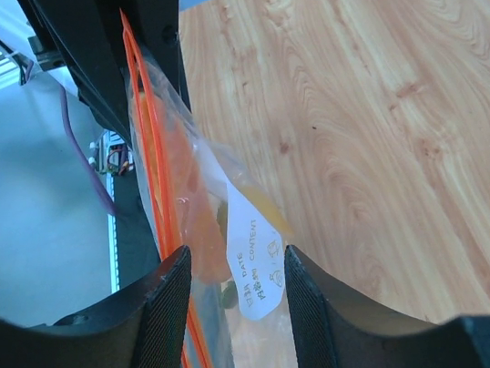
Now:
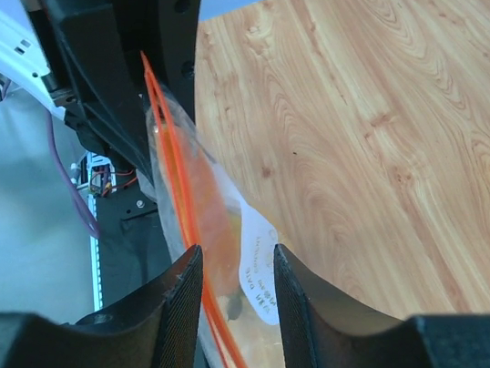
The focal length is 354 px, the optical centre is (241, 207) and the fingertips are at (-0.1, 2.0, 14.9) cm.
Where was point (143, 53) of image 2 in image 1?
[122, 11]
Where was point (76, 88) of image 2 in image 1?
[59, 51]
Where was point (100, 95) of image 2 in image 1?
[75, 57]
